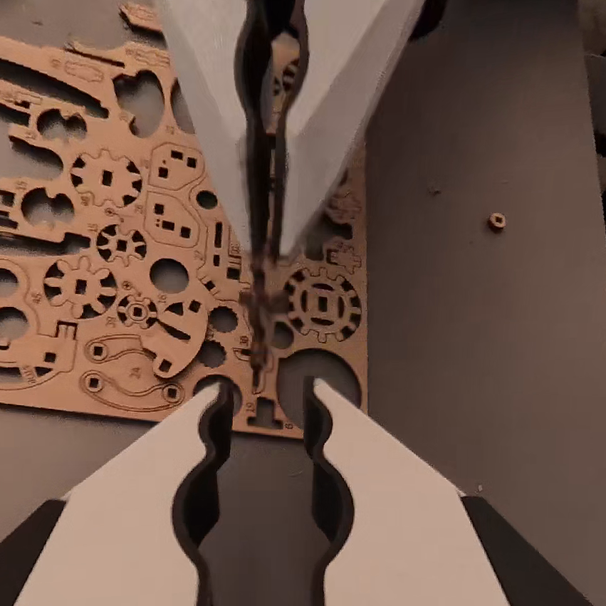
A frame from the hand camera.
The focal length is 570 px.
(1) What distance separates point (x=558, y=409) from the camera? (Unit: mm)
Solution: 230 millimetres
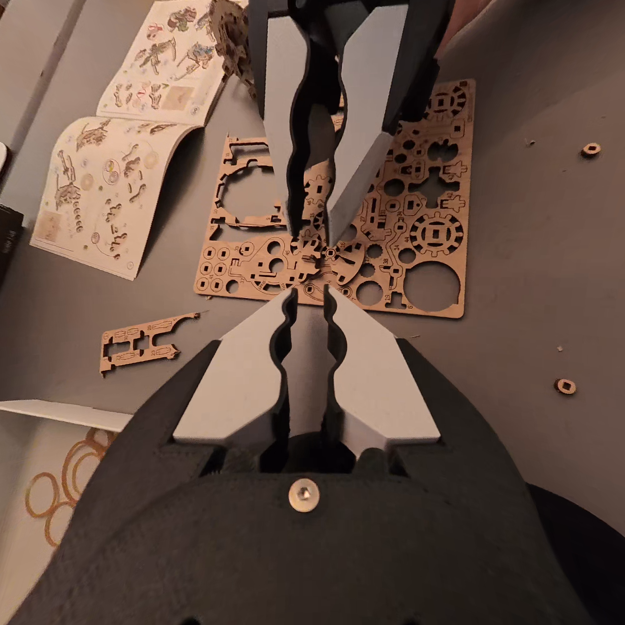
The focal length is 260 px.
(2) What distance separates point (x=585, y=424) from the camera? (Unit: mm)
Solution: 126 millimetres
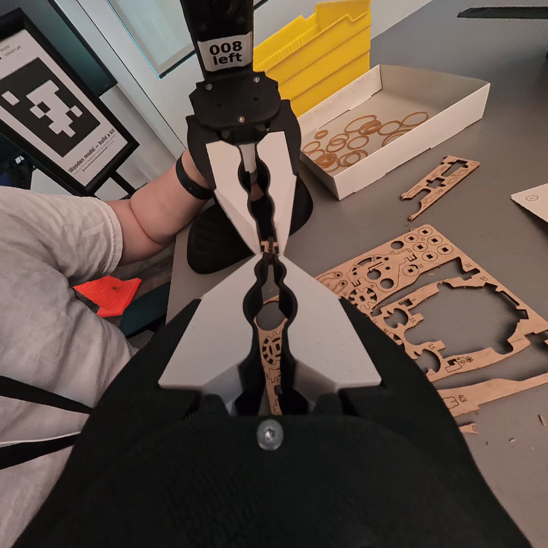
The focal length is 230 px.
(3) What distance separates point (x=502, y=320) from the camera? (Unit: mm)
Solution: 147 millimetres
